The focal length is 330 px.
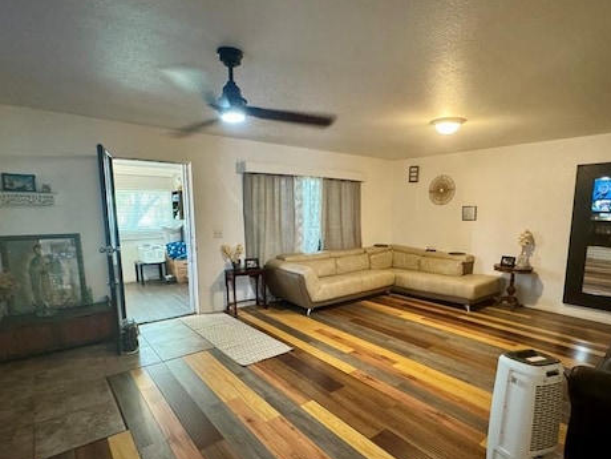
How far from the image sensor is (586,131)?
3838mm

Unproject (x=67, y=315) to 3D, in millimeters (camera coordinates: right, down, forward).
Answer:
(-2460, 928, 3560)

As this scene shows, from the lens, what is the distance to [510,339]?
343cm

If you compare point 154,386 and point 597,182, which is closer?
point 154,386

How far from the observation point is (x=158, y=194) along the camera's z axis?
23.8 ft

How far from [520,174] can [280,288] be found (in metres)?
3.89

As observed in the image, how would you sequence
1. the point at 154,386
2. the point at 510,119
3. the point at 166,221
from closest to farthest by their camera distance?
the point at 154,386 < the point at 510,119 < the point at 166,221

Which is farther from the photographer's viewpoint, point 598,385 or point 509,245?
point 509,245

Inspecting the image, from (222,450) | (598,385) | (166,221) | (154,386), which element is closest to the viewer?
(598,385)

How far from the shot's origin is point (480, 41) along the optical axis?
1950 mm

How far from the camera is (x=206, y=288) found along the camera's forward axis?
4706 millimetres

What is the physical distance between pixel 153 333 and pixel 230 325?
0.88 m

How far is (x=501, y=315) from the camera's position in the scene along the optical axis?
14.0 ft

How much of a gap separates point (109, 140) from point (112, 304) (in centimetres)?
182

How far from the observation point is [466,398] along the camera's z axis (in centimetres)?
234

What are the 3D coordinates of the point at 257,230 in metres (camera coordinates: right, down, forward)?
(-0.71, 0.06, 5.10)

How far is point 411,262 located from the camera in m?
5.75

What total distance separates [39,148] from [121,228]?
134 inches

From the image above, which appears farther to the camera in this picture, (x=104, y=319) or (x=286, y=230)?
(x=286, y=230)

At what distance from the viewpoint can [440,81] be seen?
2539 millimetres

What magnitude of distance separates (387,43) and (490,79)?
3.27 ft

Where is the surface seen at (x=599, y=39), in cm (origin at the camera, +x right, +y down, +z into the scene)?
(165, -105, 185)

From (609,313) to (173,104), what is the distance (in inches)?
221
